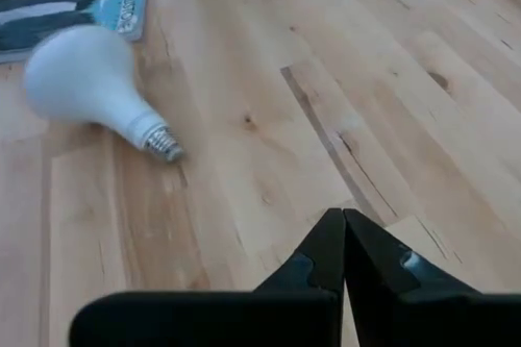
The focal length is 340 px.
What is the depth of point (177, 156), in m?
0.29
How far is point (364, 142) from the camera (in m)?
0.29
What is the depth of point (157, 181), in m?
0.27
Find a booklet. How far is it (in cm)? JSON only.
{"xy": [48, 14], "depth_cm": 41.2}
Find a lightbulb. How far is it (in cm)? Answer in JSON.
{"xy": [91, 81], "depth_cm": 26.5}
